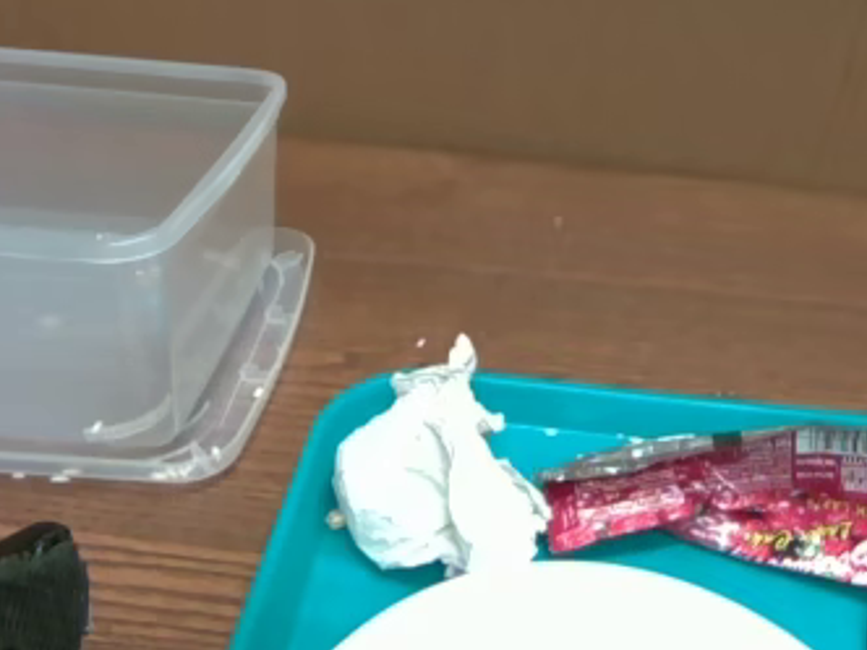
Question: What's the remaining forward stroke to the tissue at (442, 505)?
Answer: About 15.1 centimetres.

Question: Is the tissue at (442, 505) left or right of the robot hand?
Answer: Left.

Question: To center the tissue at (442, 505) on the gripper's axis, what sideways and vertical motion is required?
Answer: 1.6 centimetres to the left; 12.4 centimetres down.

